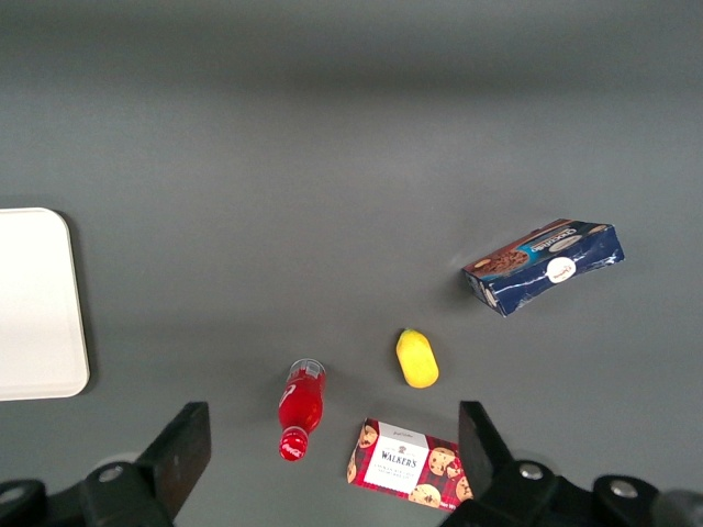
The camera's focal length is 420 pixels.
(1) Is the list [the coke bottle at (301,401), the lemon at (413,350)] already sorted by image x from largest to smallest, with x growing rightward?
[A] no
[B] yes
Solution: [A]
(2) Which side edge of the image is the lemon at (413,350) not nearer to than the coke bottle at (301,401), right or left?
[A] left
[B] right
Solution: [A]
